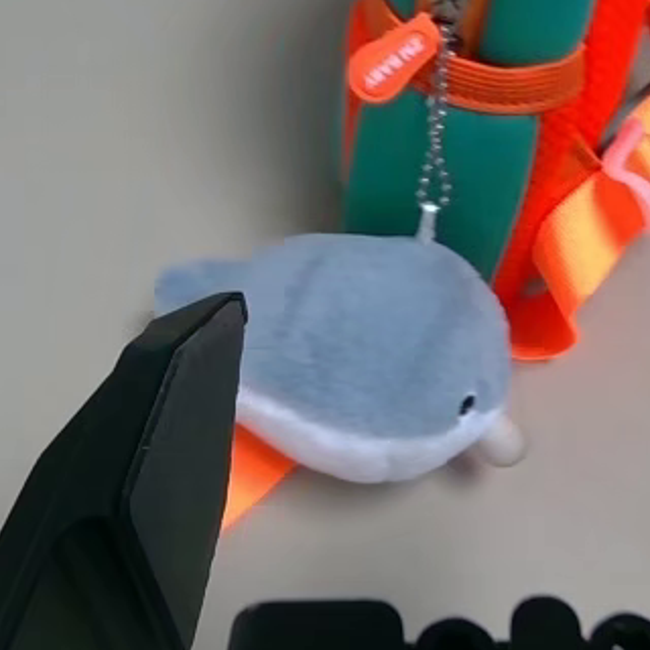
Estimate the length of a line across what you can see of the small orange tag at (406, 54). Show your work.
Actual span: about 2.6 cm
Endpoints: (350, 89), (440, 34)
Apparent span = sqrt((440 - 350)^2 + (89 - 34)^2) = 105 px
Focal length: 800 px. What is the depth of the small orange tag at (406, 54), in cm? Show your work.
Depth = focal length * actual span / apparent span = 800 * 2.6 / 105 = 19.8 cm
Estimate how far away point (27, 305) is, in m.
0.244
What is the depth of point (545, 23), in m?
0.197
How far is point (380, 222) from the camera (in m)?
0.248
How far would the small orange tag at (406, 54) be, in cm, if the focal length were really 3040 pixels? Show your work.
Depth = focal length * actual span / apparent span = 3040 * 2.6 / 105 = 75.3 cm
